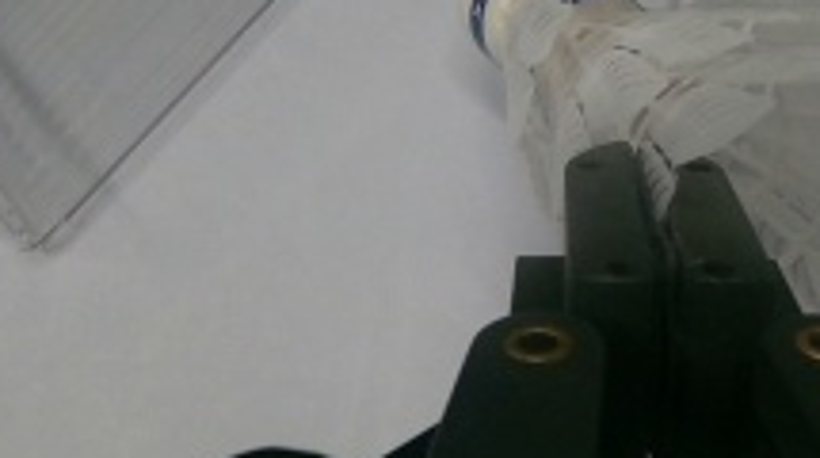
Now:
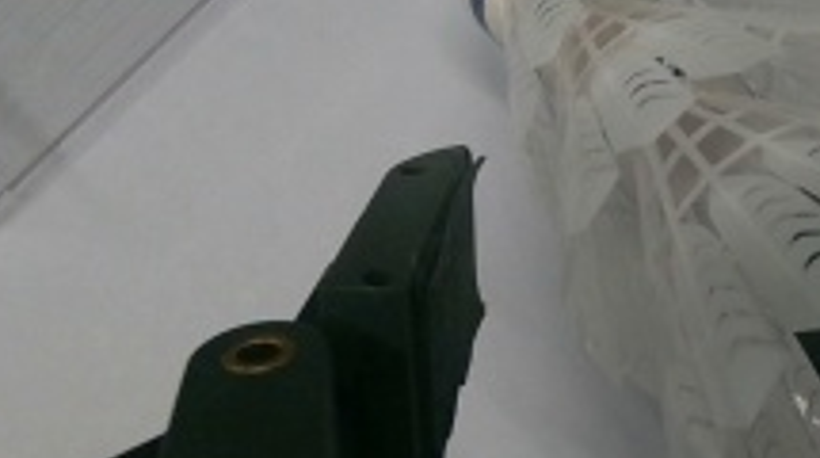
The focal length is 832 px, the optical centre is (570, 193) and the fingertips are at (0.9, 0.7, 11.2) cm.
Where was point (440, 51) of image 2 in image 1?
[446, 74]
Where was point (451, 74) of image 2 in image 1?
[457, 95]
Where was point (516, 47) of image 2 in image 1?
[514, 62]
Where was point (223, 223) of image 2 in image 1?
[250, 246]
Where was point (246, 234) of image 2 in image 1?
[270, 256]
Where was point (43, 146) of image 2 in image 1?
[97, 178]
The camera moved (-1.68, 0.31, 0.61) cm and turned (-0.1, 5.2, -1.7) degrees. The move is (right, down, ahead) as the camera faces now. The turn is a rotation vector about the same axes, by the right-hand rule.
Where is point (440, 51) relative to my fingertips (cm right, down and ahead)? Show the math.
In image 1: (446, 74)
Lens distortion: small
Without the rotation = (446, 74) rotated by (0.1, -5.2, 1.7) degrees = (371, 66)
Parallax in x = 371 − 440 = -69 px
Pixels from centre = 371 − 570 = -199 px
Depth = (focal length × move right − pixels from centre × move ahead) ÷ parallax = (832 × (-1.68) − (-199) × 0.61) ÷ (-69) = (-1397.76 − (-121.39)) ÷ (-69) = -1276.37 ÷ (-69) = 18.5 cm
Right of the camera = (x − centre x) × depth ÷ focal length = (440 − 570) × 18.5 ÷ 832 = -2.9 cm
Down from the camera = (y − centre y) × depth ÷ focal length = (51 − 193) × 18.5 ÷ 832 = -3.2 cm
From the fingertips = (right, down, depth) − fingertips = (-2.9, -3.2, 18.5) − (0.9, 0.7, 11.2) = (-3.8, -3.9, 7.3) cm
Would the fingertips close on that exact spot? no
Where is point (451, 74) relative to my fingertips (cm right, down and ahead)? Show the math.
In image 1: (457, 95)
Lens distortion: small
Without the rotation = (457, 95) rotated by (0.1, -5.2, 1.7) degrees = (382, 87)
Parallax in x = 382 − 451 = -69 px
Pixels from centre = 382 − 570 = -188 px
Depth = (focal length × move right − pixels from centre × move ahead) ÷ parallax = (832 × (-1.68) − (-188) × 0.61) ÷ (-69) = (-1397.76 − (-114.68)) ÷ (-69) = -1283.08 ÷ (-69) = 18.6 cm
Right of the camera = (x − centre x) × depth ÷ focal length = (451 − 570) × 18.6 ÷ 832 = -2.7 cm
Down from the camera = (y − centre y) × depth ÷ focal length = (74 − 193) × 18.6 ÷ 832 = -2.7 cm
From the fingertips = (right, down, depth) − fingertips = (-2.7, -2.7, 18.6) − (0.9, 0.7, 11.2) = (-3.6, -3.4, 7.4) cm
Would the fingertips close on that exact spot? no
